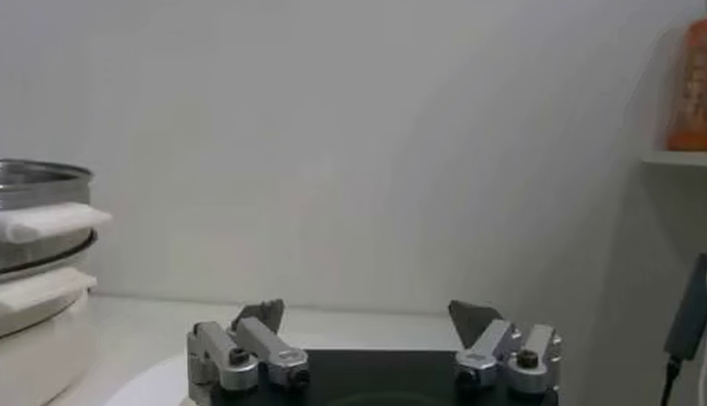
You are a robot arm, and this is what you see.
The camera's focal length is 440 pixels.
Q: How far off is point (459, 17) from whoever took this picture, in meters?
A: around 0.625 m
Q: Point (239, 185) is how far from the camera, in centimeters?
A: around 66.7 cm
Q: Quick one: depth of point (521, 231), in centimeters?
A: around 67.0 cm
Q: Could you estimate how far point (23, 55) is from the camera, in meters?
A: around 0.641 m
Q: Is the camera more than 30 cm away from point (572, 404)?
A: yes
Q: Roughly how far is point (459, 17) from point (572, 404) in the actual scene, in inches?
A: around 25.1 in
